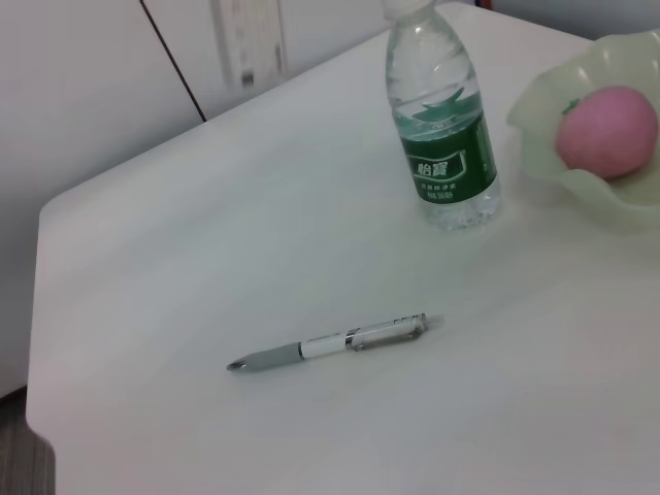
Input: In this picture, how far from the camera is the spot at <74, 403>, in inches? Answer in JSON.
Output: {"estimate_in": 18.1}
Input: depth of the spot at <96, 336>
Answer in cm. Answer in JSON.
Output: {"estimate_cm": 51.6}
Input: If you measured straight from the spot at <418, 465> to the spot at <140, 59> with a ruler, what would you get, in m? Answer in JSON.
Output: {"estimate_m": 0.618}
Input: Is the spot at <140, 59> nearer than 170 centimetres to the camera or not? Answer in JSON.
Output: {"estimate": true}
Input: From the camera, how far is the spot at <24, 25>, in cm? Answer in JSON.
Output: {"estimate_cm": 68.9}
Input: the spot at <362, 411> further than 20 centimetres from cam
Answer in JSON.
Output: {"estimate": true}
